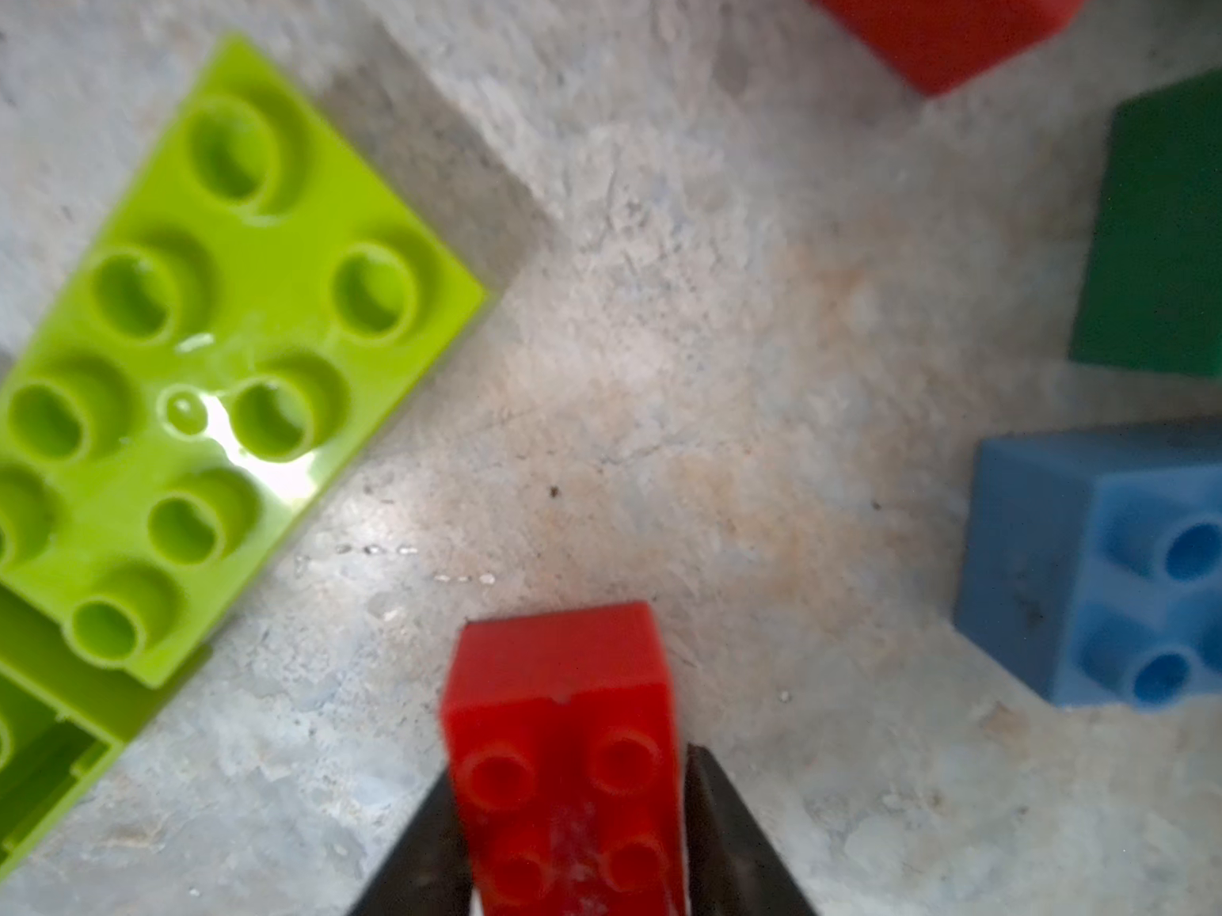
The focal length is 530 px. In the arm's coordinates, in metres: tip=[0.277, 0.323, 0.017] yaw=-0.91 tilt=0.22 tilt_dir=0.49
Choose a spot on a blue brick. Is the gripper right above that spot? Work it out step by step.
Blue brick: pixel (1169, 559)
Spot straight below the gripper: (579, 769)
Error right in the picture ≈ 0.075 m
Error up in the picture ≈ 0.046 m
Picture right, in the arm's axes = (cos(yaw), sin(yaw)) = (cos(-0.91), sin(-0.91)) = (0.614, -0.790)
Picture up, in the arm's axes = (-sin(yaw), cos(yaw)) = (0.790, 0.614)
Move = error right · picture right + error up · picture up = 0.075 · (0.614, -0.790) + 0.046 · (0.790, 0.614) = (0.082, -0.031) m
Target = tip + move = (0.277, 0.323) + (0.082, -0.031) = (0.359, 0.292) m
Length of the move = √(0.082² + (-0.031)²) = 0.088 m
Lined up (within 0.02 m)? 0.088 ≥ 0.02, so no
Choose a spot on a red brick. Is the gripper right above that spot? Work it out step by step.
Red brick: pixel (555, 689)
Spot straight below the gripper: (579, 769)
Error right in the picture ≈ -0.004 m
Error up in the picture ≈ 0.028 m
Picture right, in the arm's axes = (cos(yaw), sin(yaw)) = (cos(-0.91), sin(-0.91)) = (0.614, -0.790)
Picture up, in the arm's axes = (-sin(yaw), cos(yaw)) = (0.790, 0.614)
Move = error right · picture right + error up · picture up = -0.004 · (0.614, -0.790) + 0.028 · (0.790, 0.614) = (0.020, 0.020) m
Target = tip + move = (0.277, 0.323) + (0.020, 0.020) = (0.297, 0.343) m
Length of the move = √(0.020² + 0.020²) = 0.028 m
Lined up (within 0.02 m)? 0.028 ≥ 0.02, so no
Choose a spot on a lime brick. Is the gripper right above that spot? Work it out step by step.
Lime brick: pixel (197, 360)
Spot straight below the gripper: (579, 769)
Error right in the picture ≈ -0.043 m
Error up in the picture ≈ 0.069 m
Picture right, in the arm's axes = (cos(yaw), sin(yaw)) = (cos(-0.91), sin(-0.91)) = (0.614, -0.790)
Picture up, in the arm's axes = (-sin(yaw), cos(yaw)) = (0.790, 0.614)
Move = error right · picture right + error up · picture up = -0.043 · (0.614, -0.790) + 0.069 · (0.790, 0.614) = (0.028, 0.076) m
Target = tip + move = (0.277, 0.323) + (0.028, 0.076) = (0.305, 0.399) m
Length of the move = √(0.028² + 0.076²) = 0.081 m
Lined up (within 0.02 m)? 0.081 ≥ 0.02, so no
